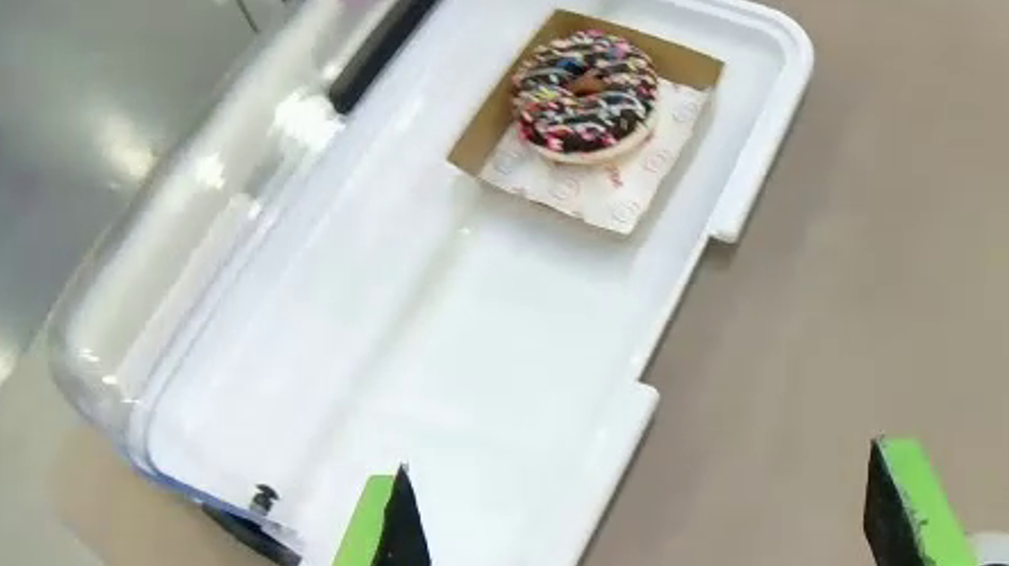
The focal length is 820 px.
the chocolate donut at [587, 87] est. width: 3.5 in.
